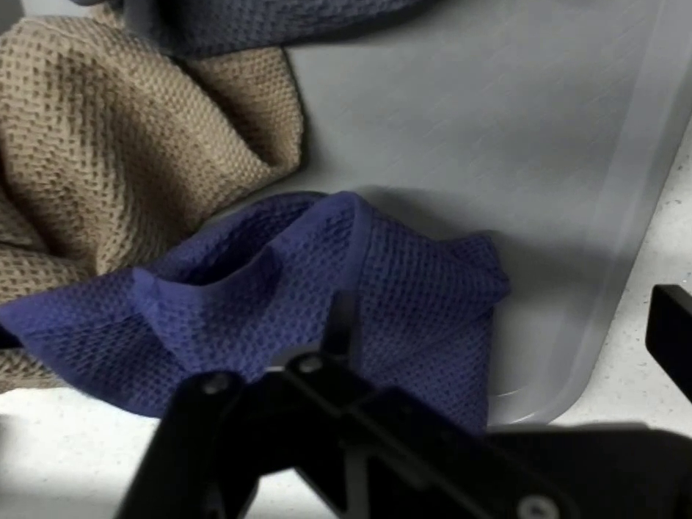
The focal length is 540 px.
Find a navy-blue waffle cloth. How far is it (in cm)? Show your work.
Position in the image: (202, 312)
Endpoints: (37, 293), (491, 316)
Span in the image = sqrt((491 - 37)**2 + (316 - 293)**2) = 455 px
Physical span ~ 20.2 cm
Depth = focal length * physical span / span in the image = 540 * 20.2 / 455 = 24.0 cm
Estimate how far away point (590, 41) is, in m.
0.222
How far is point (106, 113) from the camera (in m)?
0.224
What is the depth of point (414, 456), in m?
0.080
